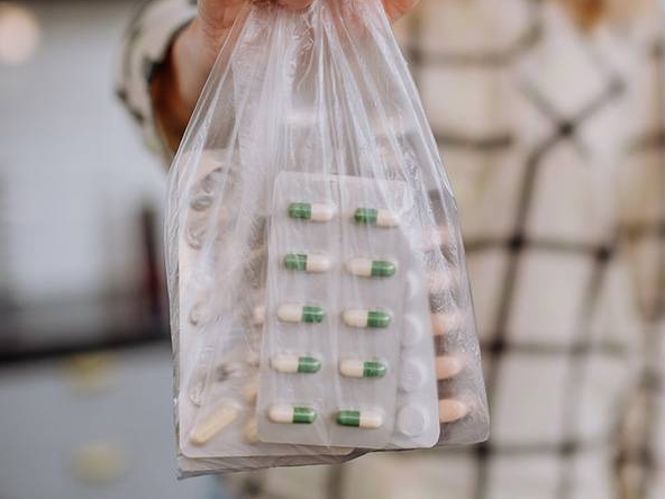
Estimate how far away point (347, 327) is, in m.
0.34
